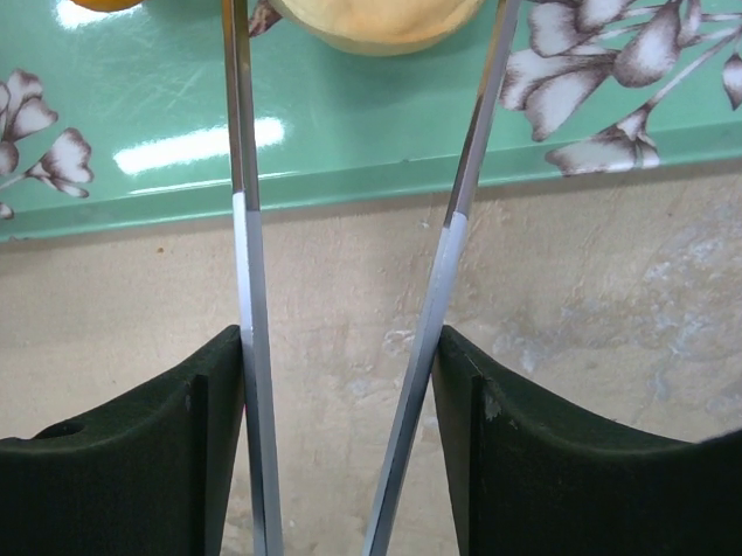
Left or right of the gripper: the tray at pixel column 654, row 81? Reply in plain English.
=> The tray is positioned to the gripper's right.
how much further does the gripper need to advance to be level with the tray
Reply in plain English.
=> The fingertips would draw level with the tray after a forward move of 8.8cm.
